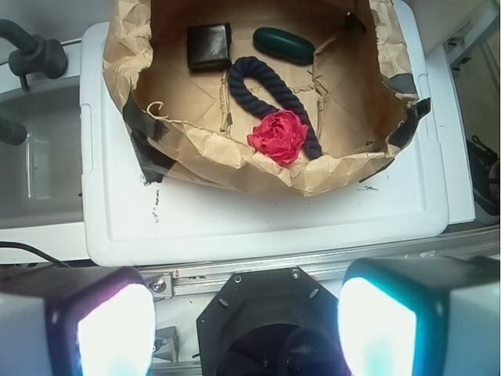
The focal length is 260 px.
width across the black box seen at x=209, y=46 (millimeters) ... 45
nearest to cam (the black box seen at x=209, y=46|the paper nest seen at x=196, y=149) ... paper nest
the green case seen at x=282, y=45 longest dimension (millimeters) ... 70
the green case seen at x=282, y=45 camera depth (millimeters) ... 274
